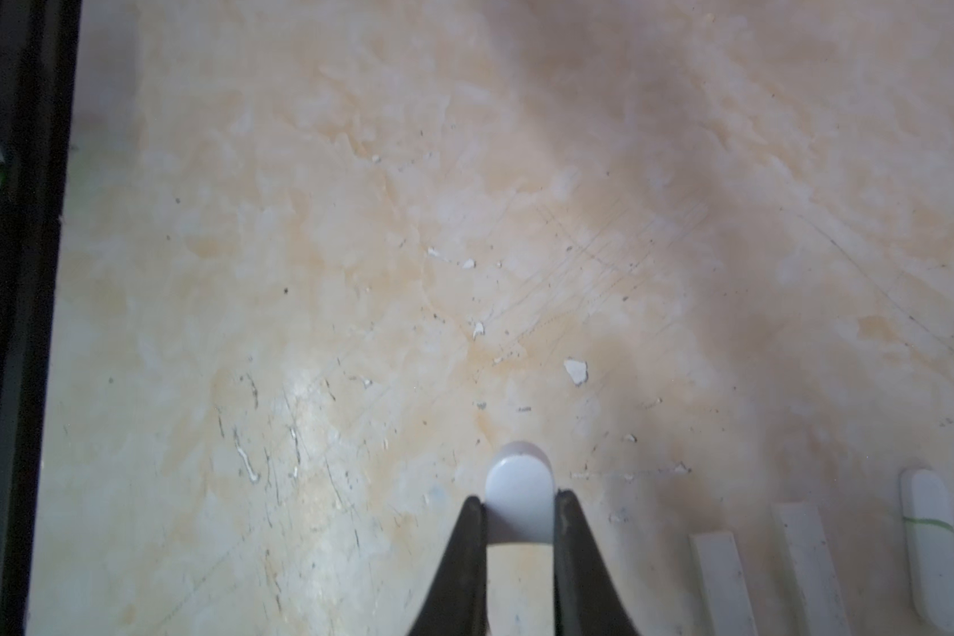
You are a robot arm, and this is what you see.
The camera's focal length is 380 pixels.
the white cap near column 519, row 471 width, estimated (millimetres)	17
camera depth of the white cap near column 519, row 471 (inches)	4
